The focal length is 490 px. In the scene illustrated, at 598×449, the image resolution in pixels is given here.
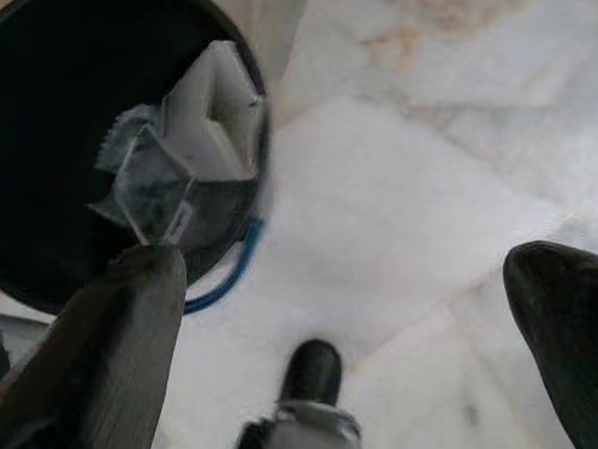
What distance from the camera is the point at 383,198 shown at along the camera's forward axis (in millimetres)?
654

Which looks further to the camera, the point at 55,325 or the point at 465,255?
the point at 465,255

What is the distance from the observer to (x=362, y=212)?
0.654 meters

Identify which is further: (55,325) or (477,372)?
(477,372)

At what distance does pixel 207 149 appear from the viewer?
0.422 meters

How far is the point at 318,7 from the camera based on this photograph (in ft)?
2.191

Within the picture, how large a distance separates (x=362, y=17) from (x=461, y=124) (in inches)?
7.73

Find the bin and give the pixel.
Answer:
[0, 96]

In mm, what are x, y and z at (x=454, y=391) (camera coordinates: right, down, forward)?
(197, 213, 635)

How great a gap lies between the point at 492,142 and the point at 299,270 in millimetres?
304

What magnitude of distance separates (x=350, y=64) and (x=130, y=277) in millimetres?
636

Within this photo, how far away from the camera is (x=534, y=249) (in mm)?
96

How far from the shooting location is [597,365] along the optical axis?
0.243 feet

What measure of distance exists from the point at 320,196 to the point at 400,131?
0.136 metres

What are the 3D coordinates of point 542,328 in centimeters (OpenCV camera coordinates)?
(4.3, 1.8, 8.8)

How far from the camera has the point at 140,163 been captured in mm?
621

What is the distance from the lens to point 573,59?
2.122ft
